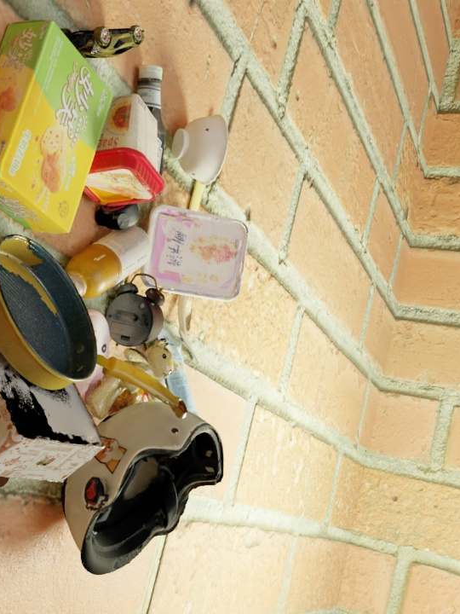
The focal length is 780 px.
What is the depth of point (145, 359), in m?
1.13
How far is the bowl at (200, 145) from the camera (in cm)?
130.6
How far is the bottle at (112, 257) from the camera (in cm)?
112.2
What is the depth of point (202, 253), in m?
1.26
